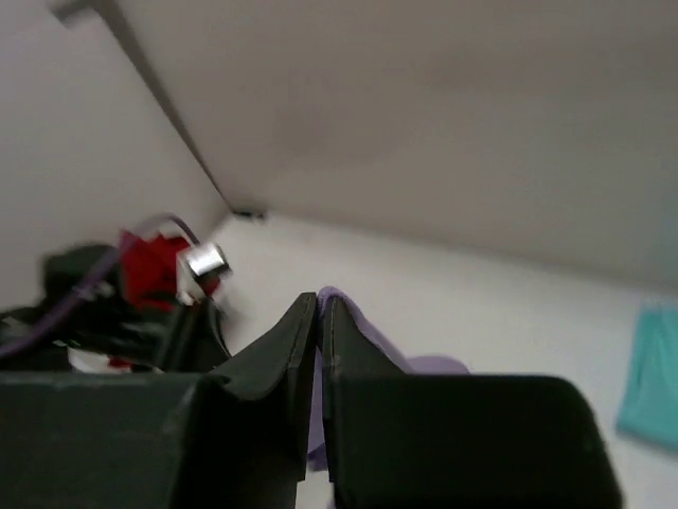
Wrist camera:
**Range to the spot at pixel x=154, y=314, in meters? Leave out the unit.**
0.455

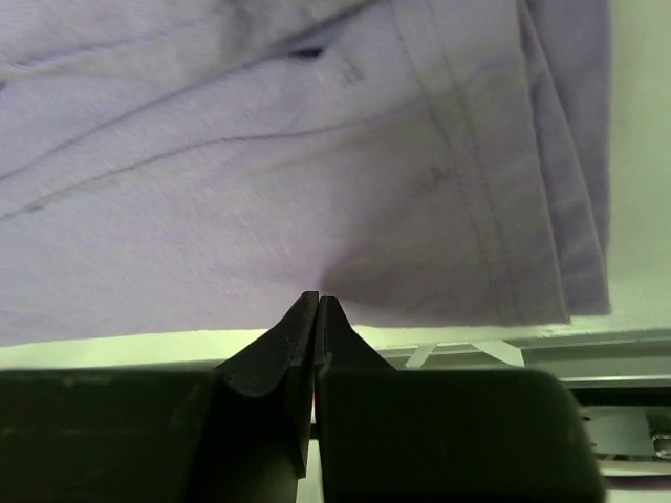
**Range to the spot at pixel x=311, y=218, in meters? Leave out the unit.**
0.137

